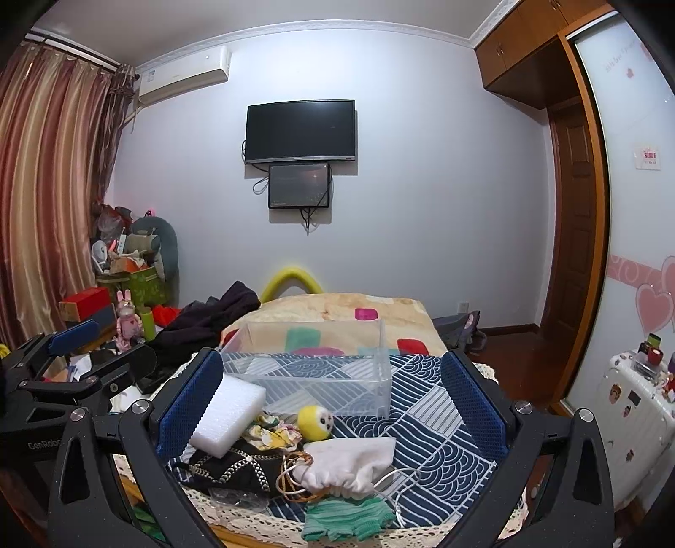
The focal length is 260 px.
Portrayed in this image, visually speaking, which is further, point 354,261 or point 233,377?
point 354,261

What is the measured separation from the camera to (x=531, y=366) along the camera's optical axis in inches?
54.70

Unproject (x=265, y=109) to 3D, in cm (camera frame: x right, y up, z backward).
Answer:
(-43.2, 114.3, -143.5)

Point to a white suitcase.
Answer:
(632, 405)

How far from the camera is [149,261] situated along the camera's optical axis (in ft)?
5.11

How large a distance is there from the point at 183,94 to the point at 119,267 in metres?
1.43

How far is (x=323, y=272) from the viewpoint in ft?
5.81

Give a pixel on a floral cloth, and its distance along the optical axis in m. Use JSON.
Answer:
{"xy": [270, 434], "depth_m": 0.250}

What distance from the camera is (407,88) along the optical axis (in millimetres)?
1428

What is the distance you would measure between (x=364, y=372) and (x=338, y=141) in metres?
1.50

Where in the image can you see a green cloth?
[346, 516]

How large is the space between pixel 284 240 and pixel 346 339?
1.36 metres

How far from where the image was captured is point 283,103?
142.5cm

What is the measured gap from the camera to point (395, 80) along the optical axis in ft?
4.64

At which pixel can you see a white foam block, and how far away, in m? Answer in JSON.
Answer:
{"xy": [228, 416], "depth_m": 0.236}

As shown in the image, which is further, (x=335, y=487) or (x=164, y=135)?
(x=164, y=135)

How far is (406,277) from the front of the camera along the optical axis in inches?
69.57

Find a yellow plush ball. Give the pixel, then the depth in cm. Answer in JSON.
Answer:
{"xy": [313, 421], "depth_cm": 27.8}

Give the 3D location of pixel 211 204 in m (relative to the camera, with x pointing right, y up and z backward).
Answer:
(-0.844, 0.542, -1.666)

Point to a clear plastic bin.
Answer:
[311, 370]

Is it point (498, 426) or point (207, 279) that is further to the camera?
point (207, 279)

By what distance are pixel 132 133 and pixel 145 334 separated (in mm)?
1836

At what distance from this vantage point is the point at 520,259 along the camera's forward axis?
5.595ft
